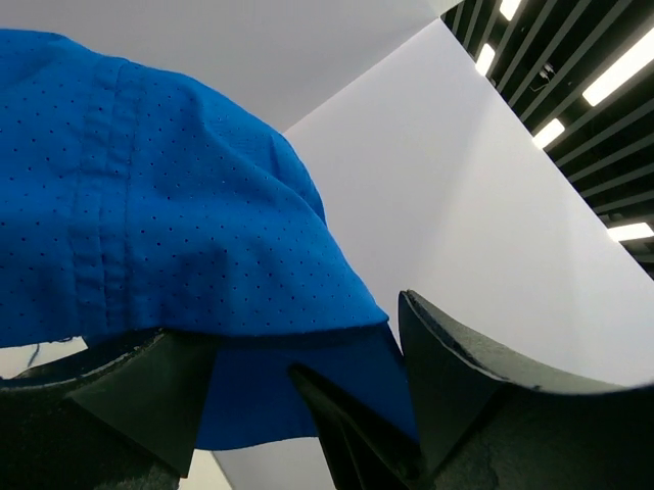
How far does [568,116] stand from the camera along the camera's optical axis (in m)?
2.589

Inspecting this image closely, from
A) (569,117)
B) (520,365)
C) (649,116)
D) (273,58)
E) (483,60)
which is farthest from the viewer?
(483,60)

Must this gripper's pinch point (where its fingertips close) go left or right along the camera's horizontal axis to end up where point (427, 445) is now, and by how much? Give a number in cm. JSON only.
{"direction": "right", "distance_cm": 3.2}

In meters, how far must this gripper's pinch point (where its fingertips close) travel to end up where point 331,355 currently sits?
0.059

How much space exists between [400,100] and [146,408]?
2.904 feet

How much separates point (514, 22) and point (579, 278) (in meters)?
2.268

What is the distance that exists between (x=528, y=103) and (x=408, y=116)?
249.9 centimetres

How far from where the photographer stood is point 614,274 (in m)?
0.781

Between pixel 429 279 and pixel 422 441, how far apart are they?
75.0 cm

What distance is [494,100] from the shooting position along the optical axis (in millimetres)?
838

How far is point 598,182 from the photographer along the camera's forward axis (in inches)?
109.88

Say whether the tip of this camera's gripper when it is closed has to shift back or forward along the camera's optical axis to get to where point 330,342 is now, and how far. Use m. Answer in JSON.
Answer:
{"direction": "forward", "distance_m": 0.040}

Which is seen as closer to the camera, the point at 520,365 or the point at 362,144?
the point at 520,365

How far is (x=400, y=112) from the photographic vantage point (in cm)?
86.9

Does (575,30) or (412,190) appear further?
(575,30)

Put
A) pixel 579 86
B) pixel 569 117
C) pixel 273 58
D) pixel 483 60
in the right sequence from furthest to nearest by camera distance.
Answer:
pixel 483 60 → pixel 569 117 → pixel 579 86 → pixel 273 58

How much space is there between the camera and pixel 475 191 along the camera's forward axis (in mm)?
833

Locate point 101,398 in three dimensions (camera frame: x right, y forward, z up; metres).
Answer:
(-0.039, 0.069, -0.026)

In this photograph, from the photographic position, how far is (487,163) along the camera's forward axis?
2.733 feet

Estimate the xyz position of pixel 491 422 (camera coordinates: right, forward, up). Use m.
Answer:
(0.027, 0.066, -0.029)

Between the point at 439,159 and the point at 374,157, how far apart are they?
0.138m

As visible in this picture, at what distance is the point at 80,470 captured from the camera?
0.067m

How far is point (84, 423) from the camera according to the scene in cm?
6.4

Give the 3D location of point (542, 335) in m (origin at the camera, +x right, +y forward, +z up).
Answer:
(0.432, 0.794, -0.171)

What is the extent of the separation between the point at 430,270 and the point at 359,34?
0.483 meters

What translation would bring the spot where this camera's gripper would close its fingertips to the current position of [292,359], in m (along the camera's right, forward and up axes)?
(-0.012, 0.064, -0.042)

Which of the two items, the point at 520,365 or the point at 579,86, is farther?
the point at 579,86
